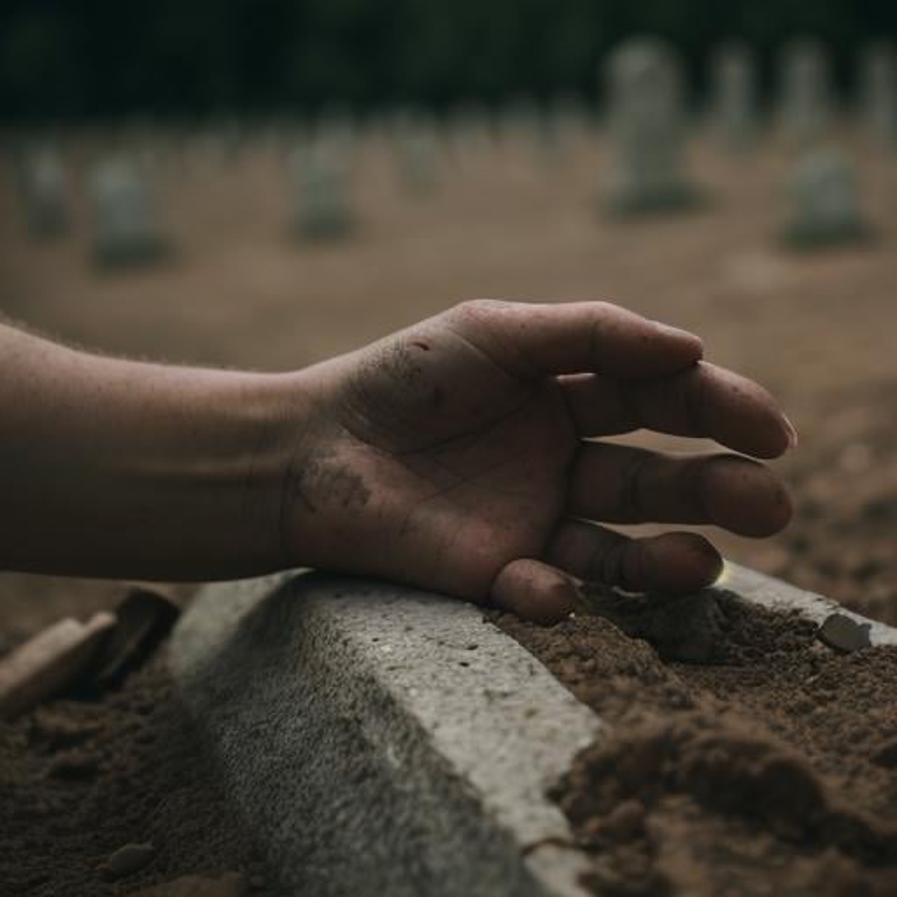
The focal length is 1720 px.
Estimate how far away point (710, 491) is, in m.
0.539
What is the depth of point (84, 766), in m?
0.596
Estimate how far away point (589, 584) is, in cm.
58.6
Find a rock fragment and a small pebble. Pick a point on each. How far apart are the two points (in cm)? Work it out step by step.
Rock fragment: pixel (843, 633), depth ≈ 54.2 cm
Small pebble: pixel (128, 861), depth ≈ 52.2 cm
Offset across the image ≈ 23.2 cm
Depth offset = 54.2 - 52.2 = 2.0 cm
Straight-line distance = sqrt(offset across the image^2 + depth offset^2) = sqrt(23.2^2 + 2.0^2) = 23.3 cm
